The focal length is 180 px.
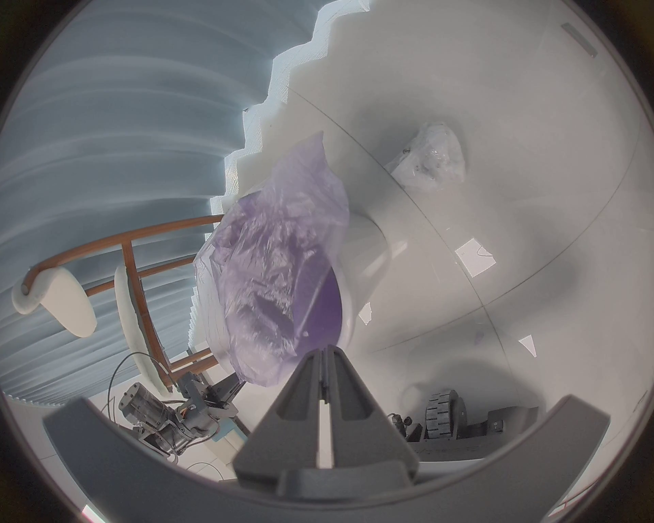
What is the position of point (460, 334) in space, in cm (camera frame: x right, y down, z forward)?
(28.0, 15.1, 29.7)

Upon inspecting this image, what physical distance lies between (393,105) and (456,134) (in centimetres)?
13.1

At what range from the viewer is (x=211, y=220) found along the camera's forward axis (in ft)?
1.657

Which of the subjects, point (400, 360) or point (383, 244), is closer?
point (383, 244)

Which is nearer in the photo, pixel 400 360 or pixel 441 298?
pixel 441 298

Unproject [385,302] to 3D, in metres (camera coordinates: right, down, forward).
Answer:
(0.133, 0.089, 0.378)

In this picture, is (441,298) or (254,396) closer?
(441,298)

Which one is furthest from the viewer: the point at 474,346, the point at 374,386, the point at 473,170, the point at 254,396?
the point at 254,396

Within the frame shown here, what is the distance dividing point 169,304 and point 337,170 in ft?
4.641

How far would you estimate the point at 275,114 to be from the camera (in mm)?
404

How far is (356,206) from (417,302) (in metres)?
0.241

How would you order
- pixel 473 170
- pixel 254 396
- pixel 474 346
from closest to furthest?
pixel 473 170
pixel 474 346
pixel 254 396

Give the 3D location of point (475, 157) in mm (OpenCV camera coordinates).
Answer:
(254, -179, 216)

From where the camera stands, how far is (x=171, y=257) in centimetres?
65.1

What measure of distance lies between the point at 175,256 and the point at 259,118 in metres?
0.690

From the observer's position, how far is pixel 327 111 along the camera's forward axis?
0.329 metres

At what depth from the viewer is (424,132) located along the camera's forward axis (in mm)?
213

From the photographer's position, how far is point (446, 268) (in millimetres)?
293

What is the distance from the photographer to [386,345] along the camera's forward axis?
1.314 feet

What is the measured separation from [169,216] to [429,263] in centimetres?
83.7

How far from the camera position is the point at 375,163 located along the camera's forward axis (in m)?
0.315

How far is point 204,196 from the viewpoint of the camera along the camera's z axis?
0.551m

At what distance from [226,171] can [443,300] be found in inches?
31.08
